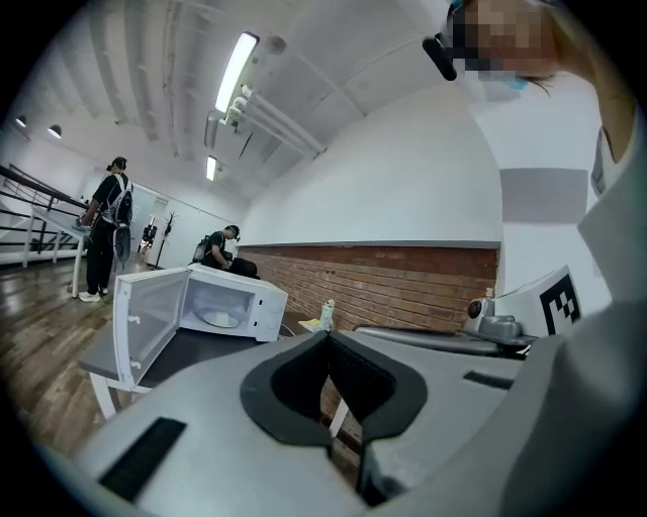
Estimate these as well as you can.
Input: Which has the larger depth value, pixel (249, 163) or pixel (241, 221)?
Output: pixel (241, 221)
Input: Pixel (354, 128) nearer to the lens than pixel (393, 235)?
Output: no
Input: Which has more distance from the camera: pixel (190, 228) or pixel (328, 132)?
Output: pixel (190, 228)
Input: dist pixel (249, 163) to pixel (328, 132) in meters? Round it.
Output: 2.1
